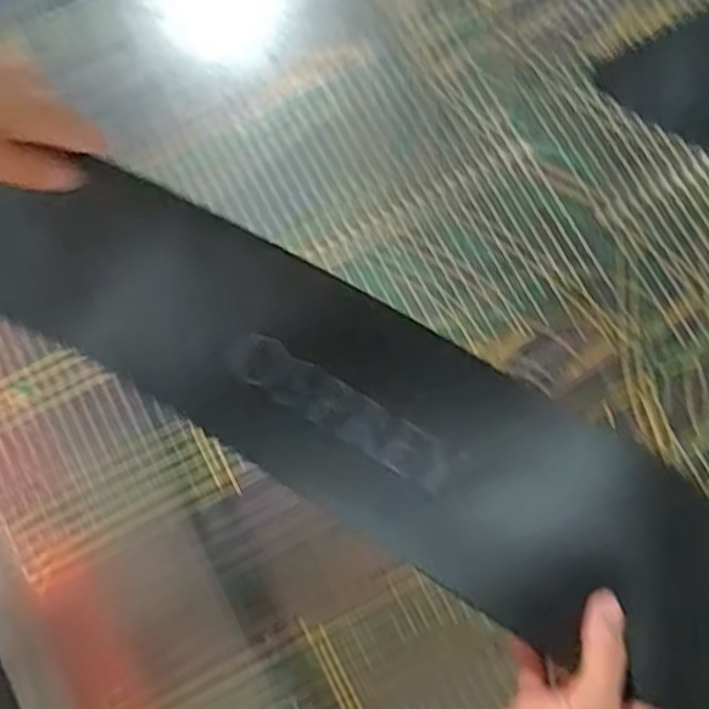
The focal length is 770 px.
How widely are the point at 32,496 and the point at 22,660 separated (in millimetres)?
118

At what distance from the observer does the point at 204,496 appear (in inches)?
22.78

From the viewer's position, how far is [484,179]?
627mm

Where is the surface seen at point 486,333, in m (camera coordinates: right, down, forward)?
(0.103, -0.017, 0.600)

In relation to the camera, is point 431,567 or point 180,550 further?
point 180,550

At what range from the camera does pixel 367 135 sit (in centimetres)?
63.4

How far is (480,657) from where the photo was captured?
1.765 feet

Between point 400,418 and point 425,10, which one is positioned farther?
point 425,10

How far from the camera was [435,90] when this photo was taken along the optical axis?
2.124ft

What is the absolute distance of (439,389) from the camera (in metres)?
0.452

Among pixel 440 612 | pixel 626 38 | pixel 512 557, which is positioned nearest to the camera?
pixel 512 557

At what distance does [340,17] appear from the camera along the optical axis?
26.02 inches

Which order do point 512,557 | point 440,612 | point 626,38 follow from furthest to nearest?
1. point 626,38
2. point 440,612
3. point 512,557

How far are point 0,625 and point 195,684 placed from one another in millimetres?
151

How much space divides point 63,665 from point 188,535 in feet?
0.413

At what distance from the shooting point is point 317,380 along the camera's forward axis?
46.0 centimetres

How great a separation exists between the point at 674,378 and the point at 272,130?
0.376m

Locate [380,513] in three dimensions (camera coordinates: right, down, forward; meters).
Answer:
(0.015, 0.092, 0.448)

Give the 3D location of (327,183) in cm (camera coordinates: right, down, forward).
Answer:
(-2.2, -13.9, 62.8)

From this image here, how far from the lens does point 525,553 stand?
42.7 cm

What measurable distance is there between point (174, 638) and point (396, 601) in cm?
16.3

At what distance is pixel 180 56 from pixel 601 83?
13.94 inches

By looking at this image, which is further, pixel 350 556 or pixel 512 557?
pixel 350 556
